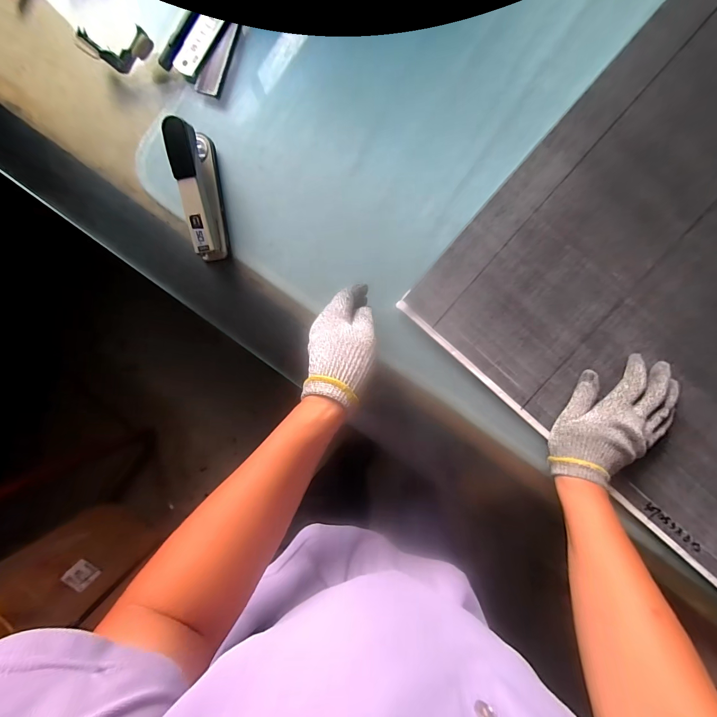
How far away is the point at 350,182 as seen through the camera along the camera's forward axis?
1.385 ft

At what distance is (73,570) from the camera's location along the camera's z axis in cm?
104.3

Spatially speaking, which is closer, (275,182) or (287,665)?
(287,665)

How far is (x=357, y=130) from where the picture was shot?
41.9 centimetres

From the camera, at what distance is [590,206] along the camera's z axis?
401mm

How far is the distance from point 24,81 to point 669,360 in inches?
35.71

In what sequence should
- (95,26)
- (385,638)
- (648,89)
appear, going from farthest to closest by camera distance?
(95,26) → (648,89) → (385,638)

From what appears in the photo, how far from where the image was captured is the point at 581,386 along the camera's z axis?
39.7 cm

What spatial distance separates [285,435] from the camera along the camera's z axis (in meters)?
0.288

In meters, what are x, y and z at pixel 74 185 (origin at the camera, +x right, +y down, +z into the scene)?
(-0.368, -0.225, 0.438)

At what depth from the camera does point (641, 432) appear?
37.2cm

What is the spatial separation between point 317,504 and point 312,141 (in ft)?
1.748

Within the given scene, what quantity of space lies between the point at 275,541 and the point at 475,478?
329 mm

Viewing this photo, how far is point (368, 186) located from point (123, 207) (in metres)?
0.319

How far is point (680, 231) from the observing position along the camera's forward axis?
40.0 cm

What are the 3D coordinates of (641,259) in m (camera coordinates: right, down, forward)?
(0.336, -0.118, 0.400)

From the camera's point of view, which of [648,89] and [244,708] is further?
[648,89]

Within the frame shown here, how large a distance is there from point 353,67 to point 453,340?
0.362 metres

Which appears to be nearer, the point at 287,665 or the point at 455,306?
the point at 287,665

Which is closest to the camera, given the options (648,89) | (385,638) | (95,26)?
(385,638)

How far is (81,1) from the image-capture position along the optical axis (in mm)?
452

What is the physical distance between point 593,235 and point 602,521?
1.045ft

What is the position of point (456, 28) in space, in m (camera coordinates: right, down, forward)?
(0.120, -0.402, 0.412)
